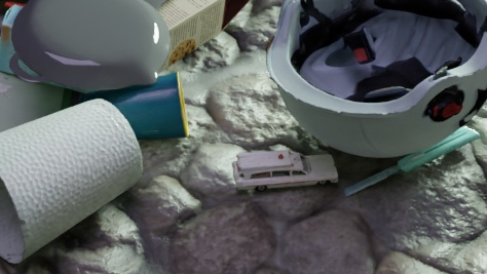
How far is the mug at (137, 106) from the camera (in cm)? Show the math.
Edge pixels: (80, 100), (178, 75)
Actual size across the line of sight ≈ 12.1 cm
Size in the image = √((178 - 80)² + (100 - 75)²) = 101 px
Focal length ≈ 940 px
Depth = focal length · actual size / size in the image = 940 · 12.1 / 101 = 112.6 cm
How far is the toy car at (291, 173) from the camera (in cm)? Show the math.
Edge pixels: (233, 173), (334, 163)
Actual size across the line of sight ≈ 11.1 cm
Size in the image = √((334 - 233)² + (173 - 163)²) = 101 px
Depth = focal length · actual size / size in the image = 940 · 11.1 / 101 = 103.3 cm
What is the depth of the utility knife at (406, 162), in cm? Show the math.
Edge pixels: (344, 196), (476, 130)
Actual size across the line of sight ≈ 16.3 cm
Size in the image = √((476 - 344)² + (196 - 130)²) = 148 px
Depth = focal length · actual size / size in the image = 940 · 16.3 / 148 = 103.5 cm
